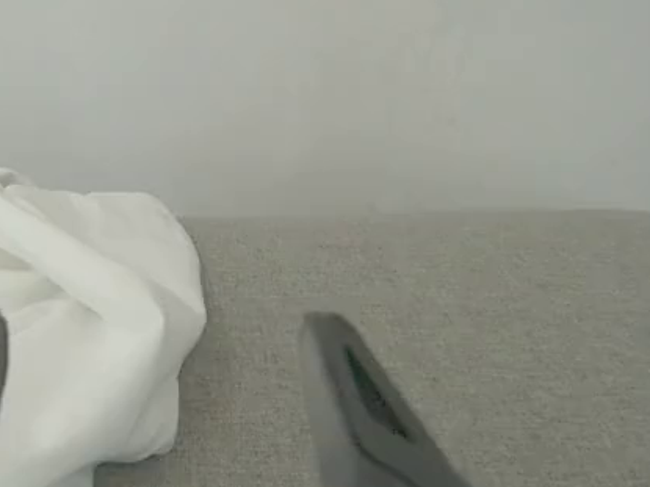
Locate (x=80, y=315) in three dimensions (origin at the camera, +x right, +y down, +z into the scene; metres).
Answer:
(-0.083, 0.025, 0.253)

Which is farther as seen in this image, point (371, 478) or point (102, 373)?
point (102, 373)

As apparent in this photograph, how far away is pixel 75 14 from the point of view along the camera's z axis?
45.7 cm

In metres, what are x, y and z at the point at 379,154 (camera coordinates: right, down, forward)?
(0.035, -0.062, 0.554)

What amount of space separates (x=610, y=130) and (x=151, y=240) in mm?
358

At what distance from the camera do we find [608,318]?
36.3 centimetres

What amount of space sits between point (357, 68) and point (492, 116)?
101 mm

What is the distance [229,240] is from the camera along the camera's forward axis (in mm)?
387

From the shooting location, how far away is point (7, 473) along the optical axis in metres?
0.196

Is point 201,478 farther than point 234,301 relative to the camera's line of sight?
No

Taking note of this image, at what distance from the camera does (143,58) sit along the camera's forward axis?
1.581ft

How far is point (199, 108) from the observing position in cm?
50.9

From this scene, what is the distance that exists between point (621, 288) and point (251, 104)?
0.248 meters

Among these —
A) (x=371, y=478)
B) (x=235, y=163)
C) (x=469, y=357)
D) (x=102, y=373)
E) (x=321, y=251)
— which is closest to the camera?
(x=371, y=478)

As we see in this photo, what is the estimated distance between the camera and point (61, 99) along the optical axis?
48.7 centimetres

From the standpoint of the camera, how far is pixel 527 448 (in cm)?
28.3

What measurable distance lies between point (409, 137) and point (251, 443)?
33.0cm

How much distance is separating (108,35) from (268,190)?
15.8 centimetres

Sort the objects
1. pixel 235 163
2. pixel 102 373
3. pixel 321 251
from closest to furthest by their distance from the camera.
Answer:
pixel 102 373 < pixel 321 251 < pixel 235 163

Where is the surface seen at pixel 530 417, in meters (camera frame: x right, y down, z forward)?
(0.071, 0.062, 0.298)

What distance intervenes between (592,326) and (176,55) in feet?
0.942

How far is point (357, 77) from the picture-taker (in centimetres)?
51.8

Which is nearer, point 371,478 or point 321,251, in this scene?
point 371,478
